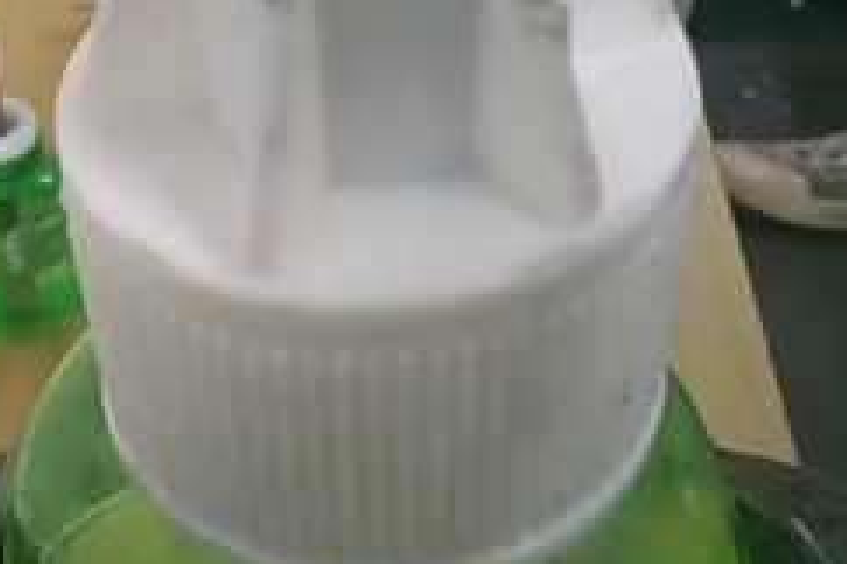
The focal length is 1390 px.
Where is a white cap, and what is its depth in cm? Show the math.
Position in the image: (383, 89)
Edge pixels: (71, 68), (691, 68)
Apparent size = 691 - 71 = 620 px
True size ≈ 2.6 cm
Distance from the camera = focal length × true size / apparent size = 1390 × 2.6 / 620 = 5.8 cm
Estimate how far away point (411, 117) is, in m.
0.05
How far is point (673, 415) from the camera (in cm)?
7.4
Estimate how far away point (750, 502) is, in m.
0.08
